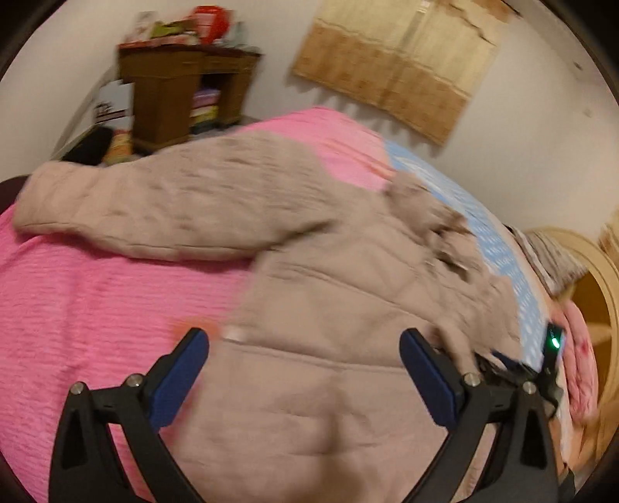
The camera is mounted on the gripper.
Q1. What's the camera depth reading for the surface at (472, 255), in m?
A1. 0.323

Q2. Straight-line distance, the surface at (472, 255) to the surface at (252, 142), in m?
A2. 0.370

Q3. Please give distance of the surface at (110, 239) from the surface at (271, 320). Use m.
A3. 0.163

Q4. In this picture, how far from the camera is the surface at (252, 142), in m?
A4. 0.220

Q5. How much distance separates the camera from the surface at (110, 239), in m?
A5. 0.160

